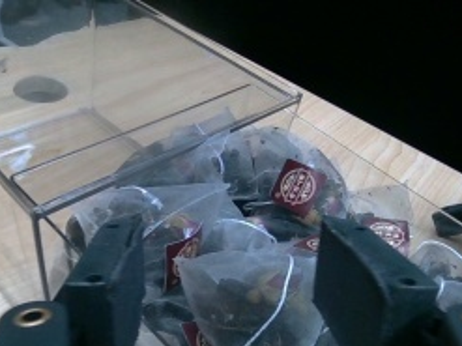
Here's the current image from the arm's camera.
<question>the small dark-red paper tag @ (300, 182) how wide
Answer in cm.</question>
<answer>About 2 centimetres, judging by the image.</answer>
